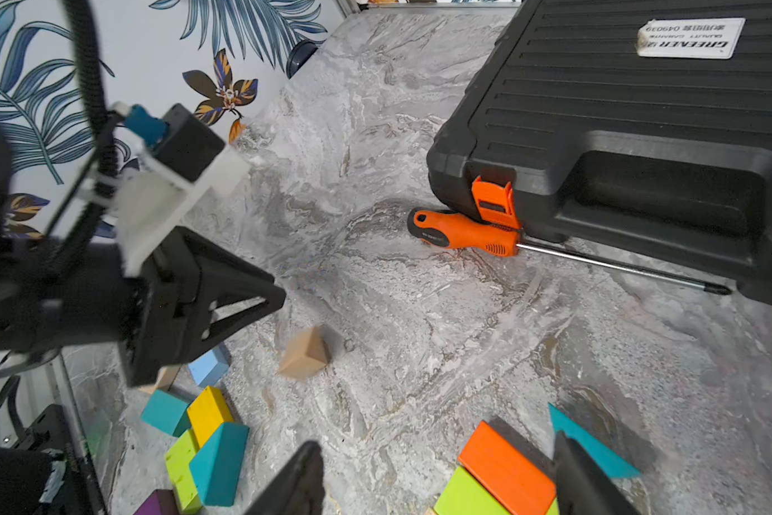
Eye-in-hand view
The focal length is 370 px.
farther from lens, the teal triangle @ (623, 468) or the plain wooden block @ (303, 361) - the plain wooden block
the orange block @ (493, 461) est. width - 3 centimeters
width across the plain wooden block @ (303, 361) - 4 centimeters
